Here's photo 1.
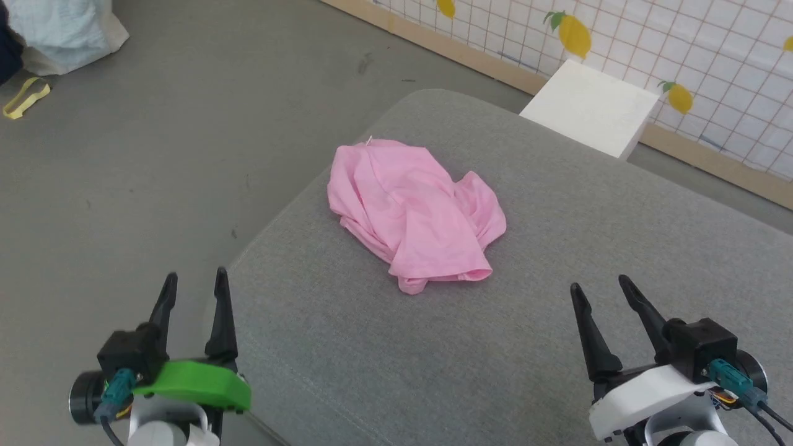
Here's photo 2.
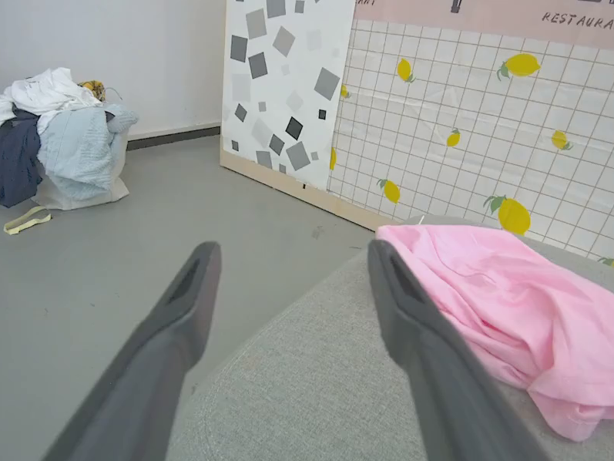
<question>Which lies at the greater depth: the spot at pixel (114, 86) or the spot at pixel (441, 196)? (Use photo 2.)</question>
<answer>spot at pixel (114, 86)</answer>
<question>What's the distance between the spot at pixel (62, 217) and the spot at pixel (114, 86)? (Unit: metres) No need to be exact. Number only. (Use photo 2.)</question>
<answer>0.65</answer>
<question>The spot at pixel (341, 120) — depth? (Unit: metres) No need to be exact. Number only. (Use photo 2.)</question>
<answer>1.15</answer>
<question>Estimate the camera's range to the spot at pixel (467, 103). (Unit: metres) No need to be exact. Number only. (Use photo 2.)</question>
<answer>0.94</answer>
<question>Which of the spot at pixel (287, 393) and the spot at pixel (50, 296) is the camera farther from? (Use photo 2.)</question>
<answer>spot at pixel (50, 296)</answer>
